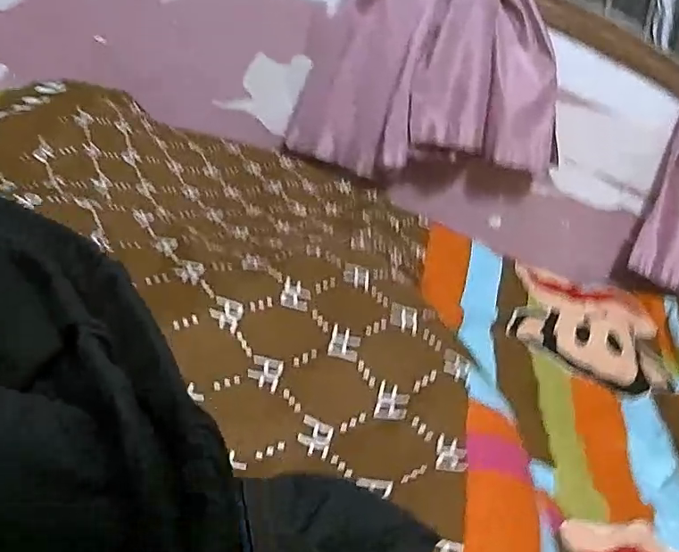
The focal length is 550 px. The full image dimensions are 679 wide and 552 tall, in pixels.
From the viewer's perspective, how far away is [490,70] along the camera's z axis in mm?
943

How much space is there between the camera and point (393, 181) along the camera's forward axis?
109.7 centimetres

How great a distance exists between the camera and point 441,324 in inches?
20.30

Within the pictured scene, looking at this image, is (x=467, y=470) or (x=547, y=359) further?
(x=547, y=359)

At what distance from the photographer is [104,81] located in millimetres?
1074

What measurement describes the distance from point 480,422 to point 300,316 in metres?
0.18

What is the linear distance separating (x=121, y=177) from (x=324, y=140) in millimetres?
429

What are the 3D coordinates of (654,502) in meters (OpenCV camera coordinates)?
(0.402, 0.248, 0.551)

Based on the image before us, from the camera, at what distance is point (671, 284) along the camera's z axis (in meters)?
1.02

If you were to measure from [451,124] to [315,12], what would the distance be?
339 mm

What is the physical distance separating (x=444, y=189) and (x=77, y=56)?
835 millimetres

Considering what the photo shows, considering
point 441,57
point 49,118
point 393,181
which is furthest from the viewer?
point 393,181

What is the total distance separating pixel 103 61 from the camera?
1.06m

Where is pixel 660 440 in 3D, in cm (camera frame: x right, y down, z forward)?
(47.3, 20.6, 66.4)

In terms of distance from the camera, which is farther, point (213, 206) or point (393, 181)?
point (393, 181)

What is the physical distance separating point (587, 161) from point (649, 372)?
44.5 centimetres

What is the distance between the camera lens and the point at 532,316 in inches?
33.50

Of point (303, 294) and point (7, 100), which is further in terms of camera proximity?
point (7, 100)

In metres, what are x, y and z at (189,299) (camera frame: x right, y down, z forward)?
(-0.132, 0.020, 0.474)

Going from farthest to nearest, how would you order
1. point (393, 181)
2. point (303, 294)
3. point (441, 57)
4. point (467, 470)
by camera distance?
point (393, 181) → point (441, 57) → point (303, 294) → point (467, 470)

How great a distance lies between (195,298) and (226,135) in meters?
0.71

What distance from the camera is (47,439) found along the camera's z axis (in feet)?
0.40

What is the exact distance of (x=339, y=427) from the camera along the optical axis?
396 mm
